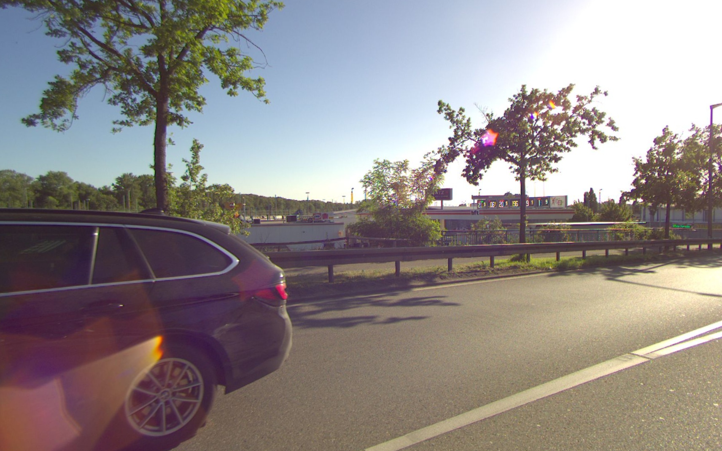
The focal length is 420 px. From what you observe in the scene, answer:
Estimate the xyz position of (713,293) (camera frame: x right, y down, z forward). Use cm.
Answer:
(792, 148, 948)

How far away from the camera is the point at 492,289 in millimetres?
8938

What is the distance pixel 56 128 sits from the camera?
25.3ft

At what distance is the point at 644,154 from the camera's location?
911 inches

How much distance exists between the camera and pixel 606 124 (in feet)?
44.2

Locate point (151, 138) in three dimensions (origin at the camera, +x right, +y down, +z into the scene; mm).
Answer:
(-3685, -1477, 7232)

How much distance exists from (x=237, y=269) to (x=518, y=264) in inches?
439

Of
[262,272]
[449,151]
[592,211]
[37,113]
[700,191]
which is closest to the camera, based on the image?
[262,272]

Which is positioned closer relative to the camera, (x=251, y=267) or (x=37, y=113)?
(x=251, y=267)

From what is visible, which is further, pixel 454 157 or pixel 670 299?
pixel 454 157

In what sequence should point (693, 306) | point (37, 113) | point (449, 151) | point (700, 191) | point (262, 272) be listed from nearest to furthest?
1. point (262, 272)
2. point (37, 113)
3. point (693, 306)
4. point (449, 151)
5. point (700, 191)

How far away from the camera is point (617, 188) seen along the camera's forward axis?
887 inches

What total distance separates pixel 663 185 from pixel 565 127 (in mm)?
11621

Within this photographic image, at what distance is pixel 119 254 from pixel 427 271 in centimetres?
828

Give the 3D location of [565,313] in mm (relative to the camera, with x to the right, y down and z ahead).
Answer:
(3389, 1409, 6953)

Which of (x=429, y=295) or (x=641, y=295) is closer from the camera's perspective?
(x=429, y=295)

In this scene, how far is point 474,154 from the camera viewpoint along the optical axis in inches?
561

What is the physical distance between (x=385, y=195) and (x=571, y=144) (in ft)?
23.7

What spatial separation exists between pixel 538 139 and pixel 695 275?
6.12 metres

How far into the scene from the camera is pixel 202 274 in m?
3.51

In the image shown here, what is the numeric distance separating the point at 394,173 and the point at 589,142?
6.98 m

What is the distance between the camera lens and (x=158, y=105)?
723 cm

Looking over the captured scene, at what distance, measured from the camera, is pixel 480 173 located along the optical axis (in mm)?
13977
